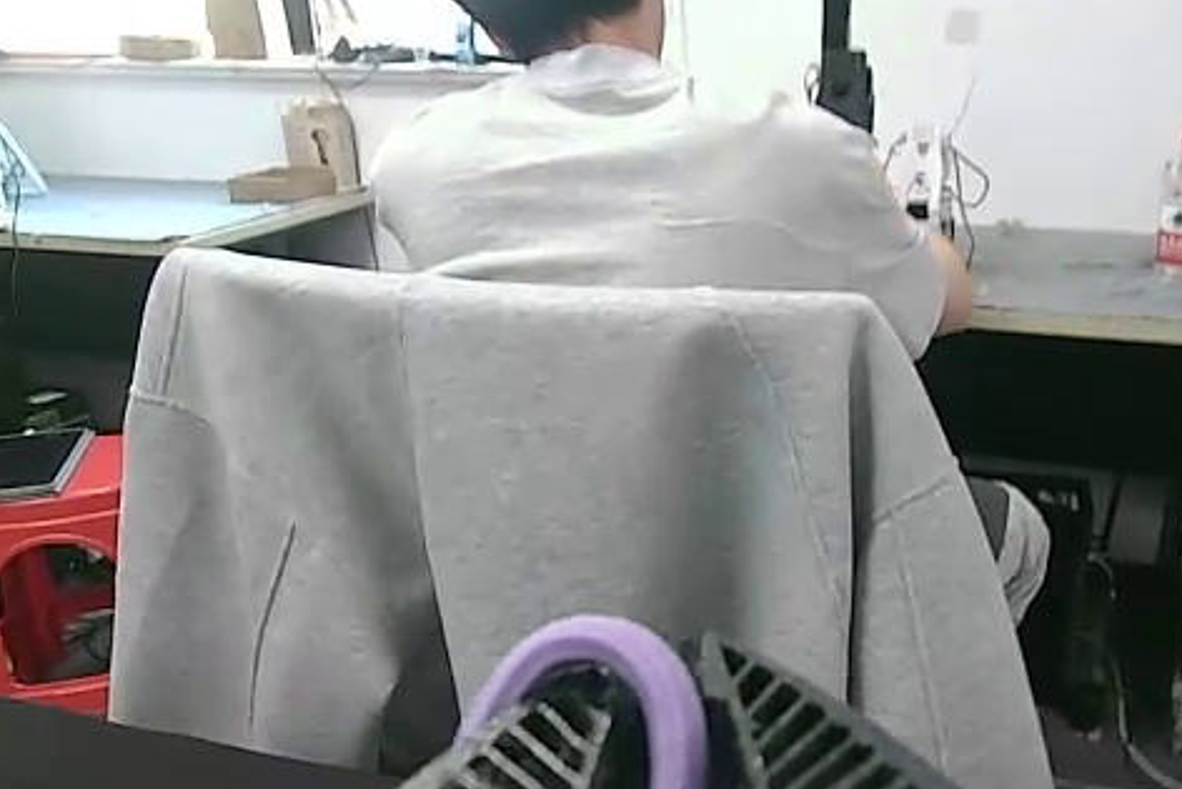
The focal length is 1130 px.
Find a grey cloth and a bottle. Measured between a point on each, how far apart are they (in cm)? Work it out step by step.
Grey cloth: at (379, 462), depth ≈ 70.5 cm
Bottle: at (1180, 239), depth ≈ 156.6 cm
Difference across the image ≈ 87.8 cm
Depth difference = 156.6 - 70.5 = 86.1 cm
Straight-line distance = √(difference across the image² + depth difference²) = √(87.8² + 86.1²) = 123.0 cm
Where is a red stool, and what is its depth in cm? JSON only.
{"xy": [11, 532], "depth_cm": 137.5}
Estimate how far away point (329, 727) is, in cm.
72.5
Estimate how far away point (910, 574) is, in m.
0.643
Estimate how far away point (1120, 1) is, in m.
1.617
